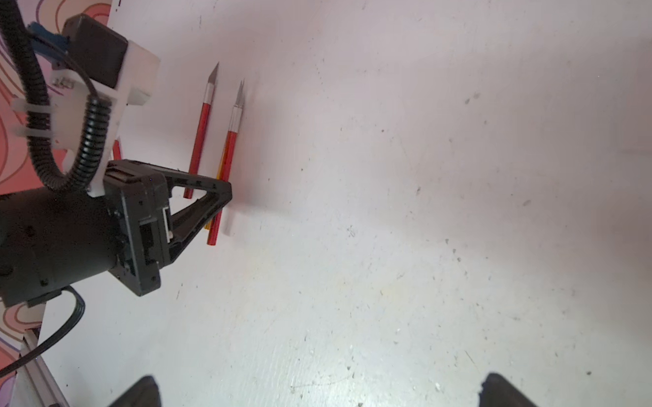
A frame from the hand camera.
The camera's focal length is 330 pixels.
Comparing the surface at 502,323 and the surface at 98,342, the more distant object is the surface at 98,342.
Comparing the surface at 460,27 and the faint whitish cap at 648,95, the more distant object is the surface at 460,27.
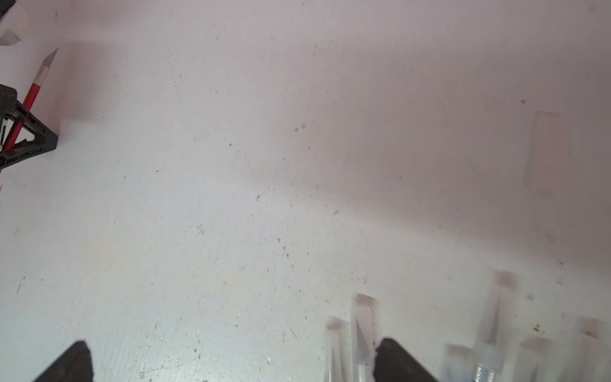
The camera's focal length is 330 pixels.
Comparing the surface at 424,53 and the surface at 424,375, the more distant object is the surface at 424,53.
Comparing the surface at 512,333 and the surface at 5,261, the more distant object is the surface at 5,261.
